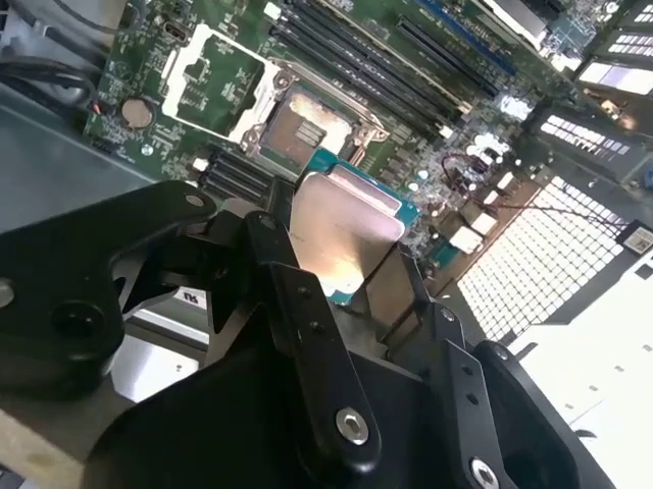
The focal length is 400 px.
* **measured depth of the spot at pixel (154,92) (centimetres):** 28.5
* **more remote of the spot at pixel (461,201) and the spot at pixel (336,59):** spot at pixel (461,201)
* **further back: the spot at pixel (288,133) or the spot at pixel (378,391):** spot at pixel (288,133)
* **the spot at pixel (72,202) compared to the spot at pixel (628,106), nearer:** spot at pixel (628,106)
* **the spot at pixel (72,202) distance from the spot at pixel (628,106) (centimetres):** 38.3
